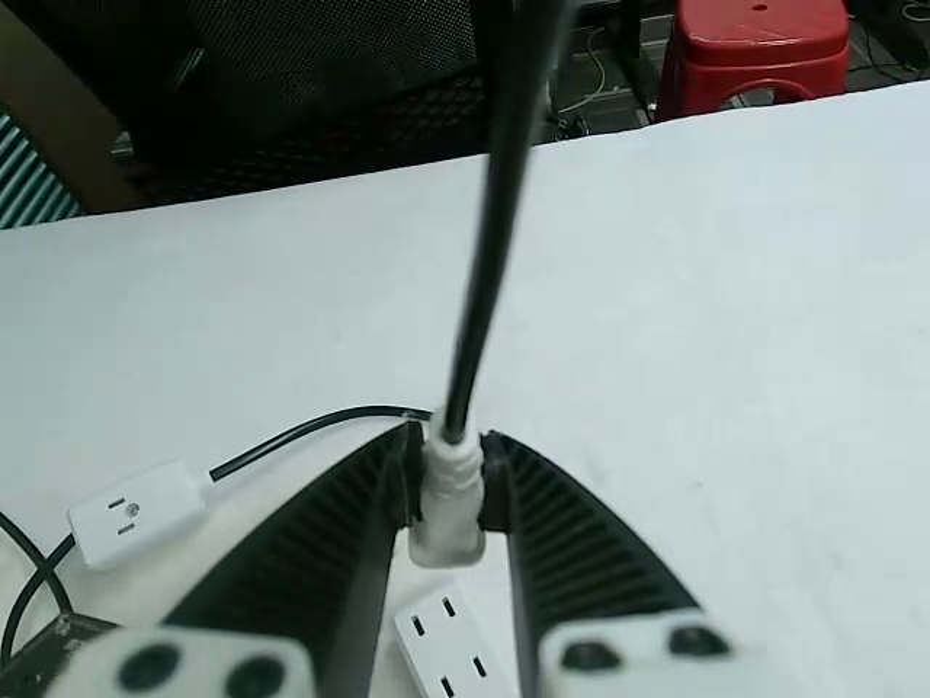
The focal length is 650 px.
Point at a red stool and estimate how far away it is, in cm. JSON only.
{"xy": [756, 37], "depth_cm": 72.7}
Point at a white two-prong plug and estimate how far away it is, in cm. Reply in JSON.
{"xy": [445, 514], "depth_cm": 12.5}
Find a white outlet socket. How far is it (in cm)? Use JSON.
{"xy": [445, 649], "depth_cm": 22.5}
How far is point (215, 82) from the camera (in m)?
0.60
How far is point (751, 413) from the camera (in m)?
0.29
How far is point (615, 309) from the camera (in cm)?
33.8
